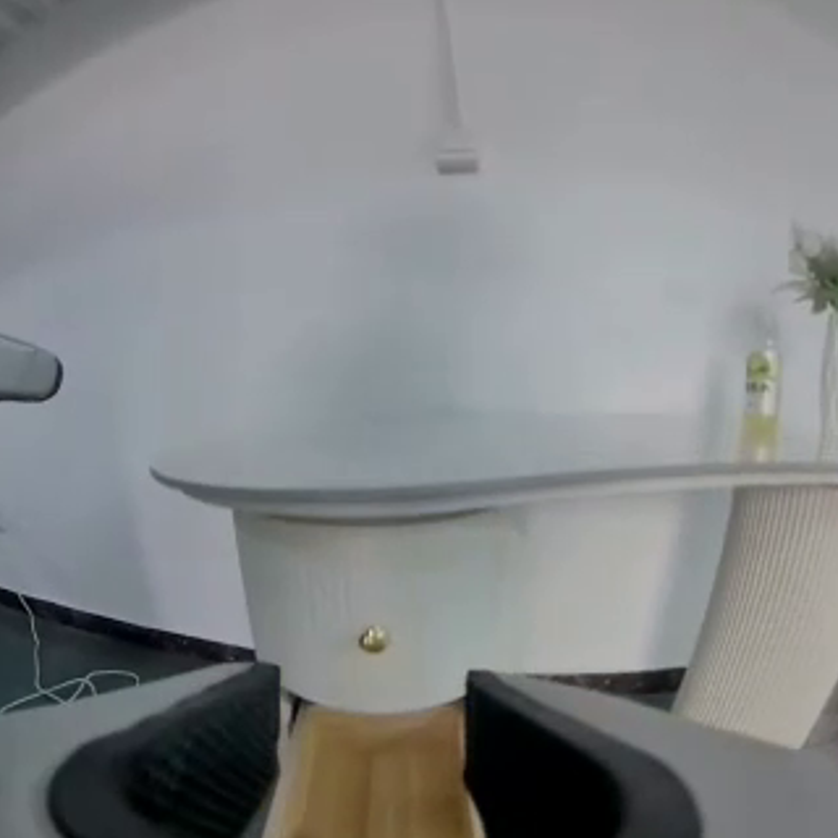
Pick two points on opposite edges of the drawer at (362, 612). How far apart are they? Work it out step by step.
Real size ≈ 28.9 cm
Endpoints: (250, 612), (506, 612)
Apparent size = 506 - 250 = 256 px
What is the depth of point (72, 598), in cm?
123.2
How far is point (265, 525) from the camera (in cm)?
38.6
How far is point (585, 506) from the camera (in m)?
0.845
